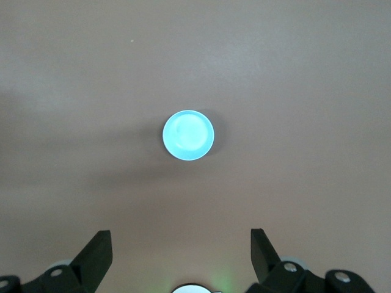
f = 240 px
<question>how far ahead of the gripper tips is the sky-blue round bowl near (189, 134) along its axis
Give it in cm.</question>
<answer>42.5 cm in the pointing direction.</answer>
